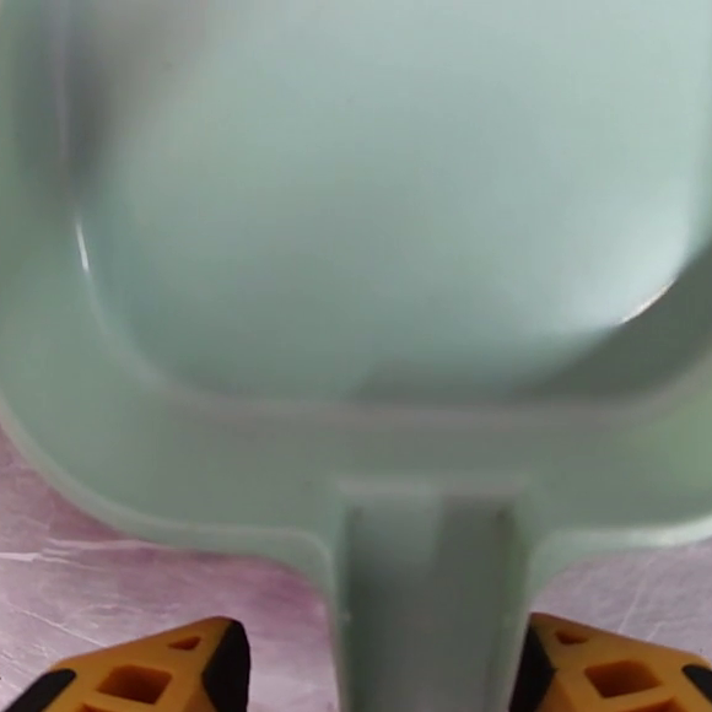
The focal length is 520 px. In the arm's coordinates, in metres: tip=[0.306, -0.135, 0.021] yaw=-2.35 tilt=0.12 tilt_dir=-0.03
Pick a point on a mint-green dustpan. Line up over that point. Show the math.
Mint-green dustpan: at (420, 247)
Going straight down, the gripper lands at: (394, 638)
Error right in the picture ≈ 0.001 m
Error up in the picture ≈ 0.069 m
Picture right, in the arm's axes = (cos(yaw), sin(yaw)) = (cos(-2.35), sin(-2.35)) = (-0.703, -0.711)
Picture up, in the arm's axes = (-sin(yaw), cos(yaw)) = (0.711, -0.703)
Move = error right × picture right + error up × picture up = 0.001 × (-0.703, -0.711) + 0.069 × (0.711, -0.703) = (0.048, -0.049) m
Target = tip + move = (0.306, -0.135) + (0.048, -0.049) = (0.354, -0.184) m
Length of the move = √(0.048² + (-0.049)²) = 0.069 m
Lined up before moving (within 0.02 m)? 0.069 ≥ 0.02, so no
